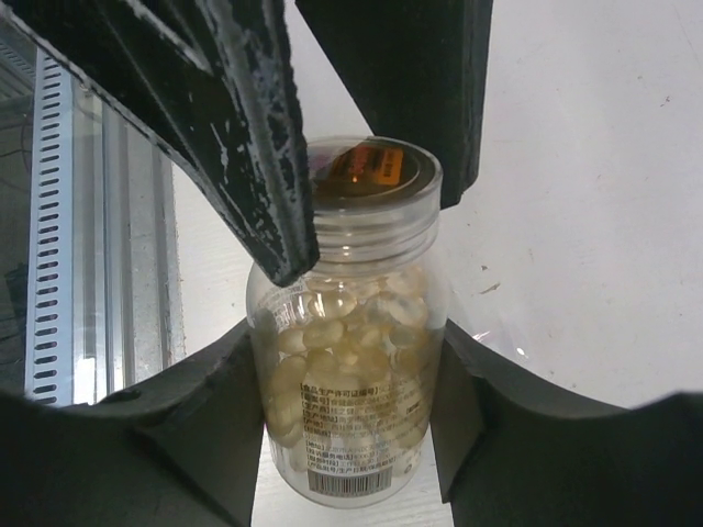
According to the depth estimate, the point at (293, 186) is 6.4 cm from the camera.
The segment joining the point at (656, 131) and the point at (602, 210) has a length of 8.3 cm.
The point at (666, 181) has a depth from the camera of 32.4 cm.
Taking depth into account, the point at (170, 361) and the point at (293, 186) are 29.7 cm apart.
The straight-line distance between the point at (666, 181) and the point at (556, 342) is 15.4 cm.
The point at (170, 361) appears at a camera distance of 31.9 cm.
